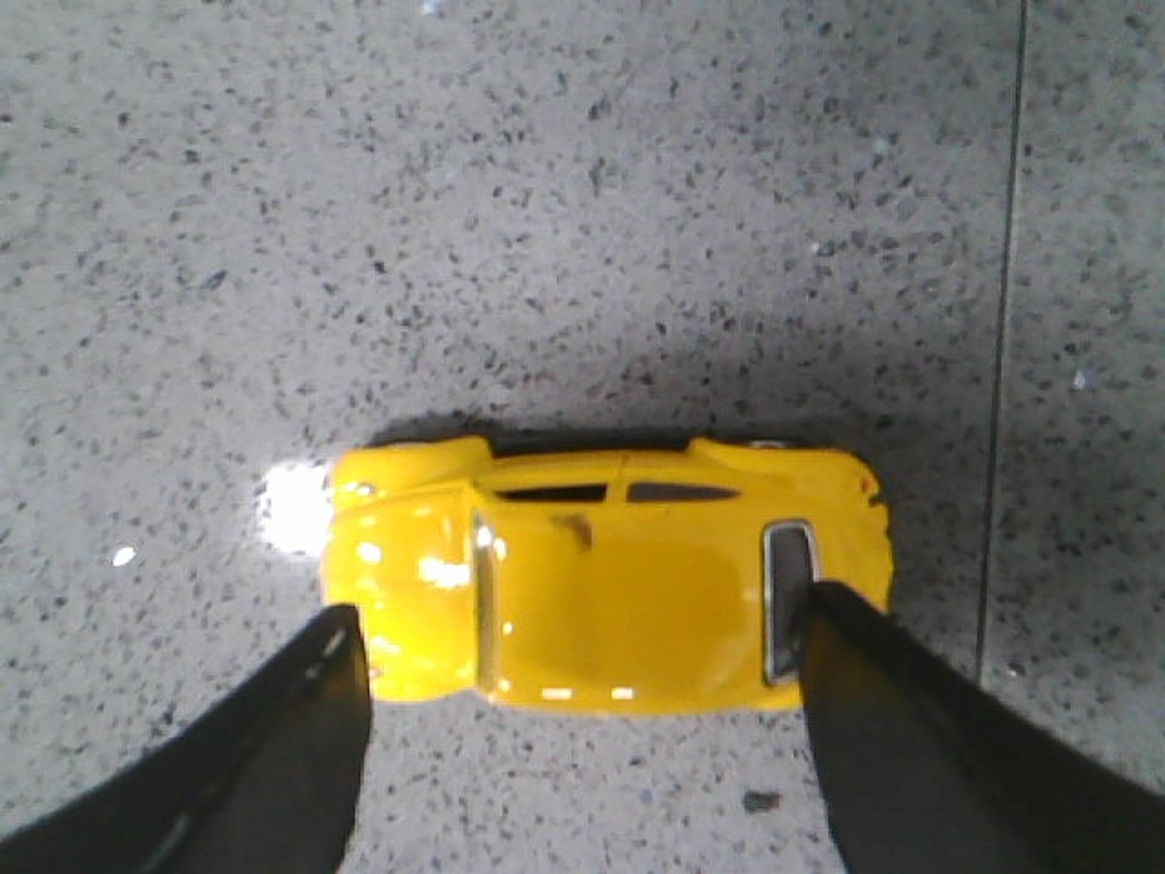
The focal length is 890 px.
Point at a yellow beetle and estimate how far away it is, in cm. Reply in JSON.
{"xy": [612, 581], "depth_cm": 14.3}
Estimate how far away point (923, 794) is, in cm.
8.0
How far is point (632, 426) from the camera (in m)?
0.177
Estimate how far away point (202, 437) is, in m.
0.188
